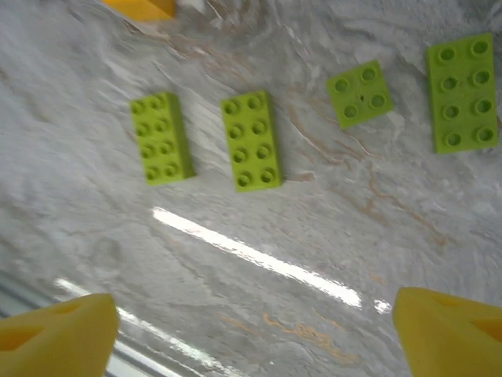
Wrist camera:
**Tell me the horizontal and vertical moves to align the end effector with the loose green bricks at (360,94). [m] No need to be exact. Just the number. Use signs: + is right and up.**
[0.06, 0.05]

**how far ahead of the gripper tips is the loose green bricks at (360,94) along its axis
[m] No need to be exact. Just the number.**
0.12

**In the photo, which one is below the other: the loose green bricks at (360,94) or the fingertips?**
the fingertips

